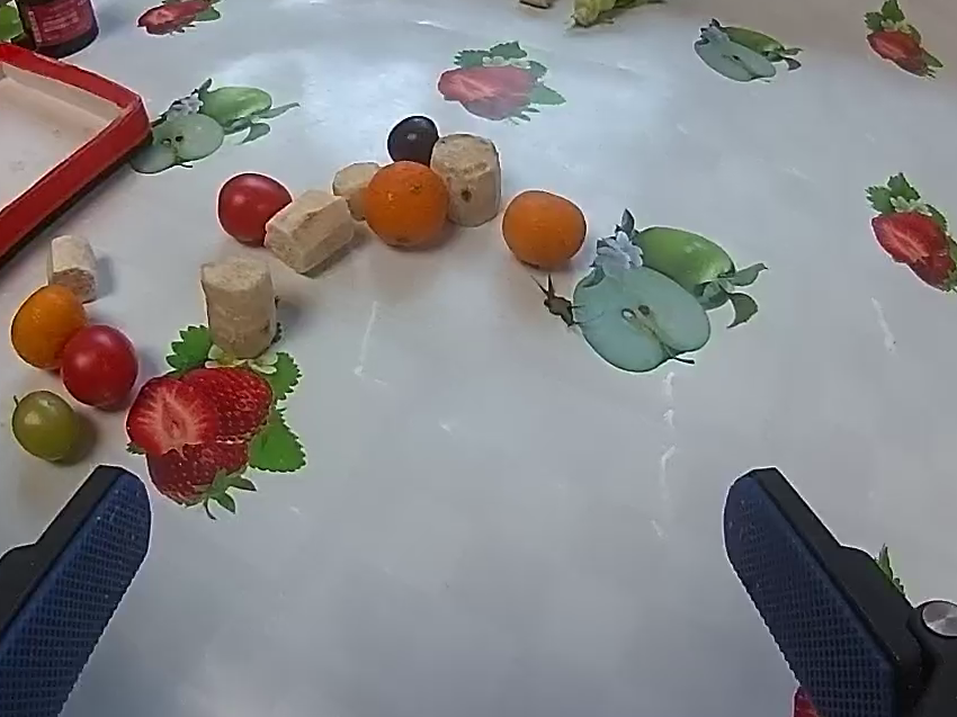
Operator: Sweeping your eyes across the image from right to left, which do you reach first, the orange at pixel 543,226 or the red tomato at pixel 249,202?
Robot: the orange
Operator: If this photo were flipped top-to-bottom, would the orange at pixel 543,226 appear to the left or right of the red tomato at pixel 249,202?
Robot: right
